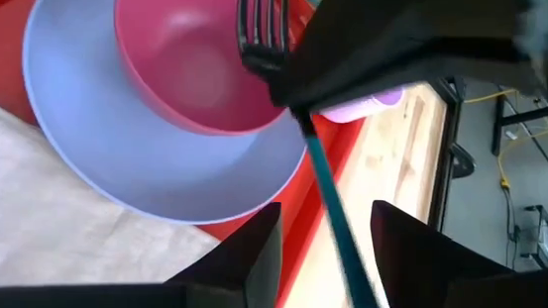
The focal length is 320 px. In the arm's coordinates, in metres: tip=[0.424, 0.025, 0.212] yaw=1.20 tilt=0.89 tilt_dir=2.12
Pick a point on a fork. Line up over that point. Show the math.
Fork: at (264, 51)
Spot straight below the gripper: (326, 214)
Offset right in the picture ≈ -0.016 m
Offset up in the picture ≈ 0.068 m
Picture right, in the arm's axes = (cos(yaw), sin(yaw)) = (cos(1.20), sin(1.20)) = (0.362, 0.932)
Picture up, in the arm's axes = (-sin(yaw), cos(yaw)) = (-0.932, 0.362)
Move = offset right × picture right + offset up × picture up = -0.016 × (0.362, 0.932) + 0.068 × (-0.932, 0.362) = (-0.069, 0.010) m
New position = tip + move = (0.424, 0.025) + (-0.069, 0.010) = (0.355, 0.035) m
Length of the move = √((-0.069)² + 0.010²) = 0.070 m
Lined up already (within 0.02 m)? 0.070 ≥ 0.02, so no
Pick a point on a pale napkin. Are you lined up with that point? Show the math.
Pale napkin: at (56, 237)
Spot straight below the gripper: (326, 214)
Offset right in the picture ≈ -0.070 m
Offset up in the picture ≈ -0.002 m
Picture right, in the arm's axes = (cos(yaw), sin(yaw)) = (cos(1.20), sin(1.20)) = (0.362, 0.932)
Picture up, in the arm's axes = (-sin(yaw), cos(yaw)) = (-0.932, 0.362)
Move = offset right × picture right + offset up × picture up = -0.070 × (0.362, 0.932) + (-0.002) × (-0.932, 0.362) = (-0.023, -0.066) m
New position = tip + move = (0.424, 0.025) + (-0.023, -0.066) = (0.401, -0.041) m
Length of the move = √((-0.023)² + (-0.066)²) = 0.070 m
Lined up (within 0.02 m)? 0.070 ≥ 0.02, so no
